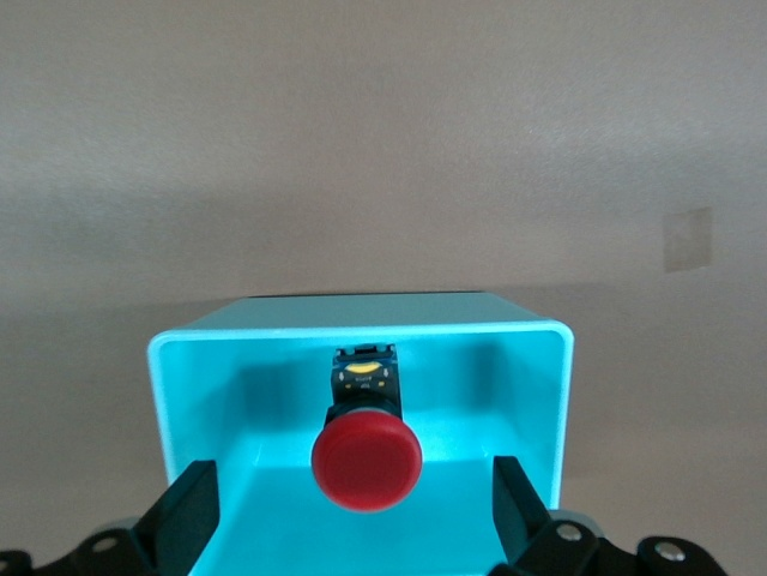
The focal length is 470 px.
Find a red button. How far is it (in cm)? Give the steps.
Position in the image: (366, 455)
Opposite edges: (312, 461), (421, 461)
Apparent size = 421 - 312 = 109 px
Physical size ≈ 3.7 cm
Distance = focal length · physical size / apparent size = 470 · 3.7 / 109 = 16.0 cm
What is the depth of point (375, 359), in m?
0.193
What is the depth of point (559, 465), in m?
0.172
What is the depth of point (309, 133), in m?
0.207
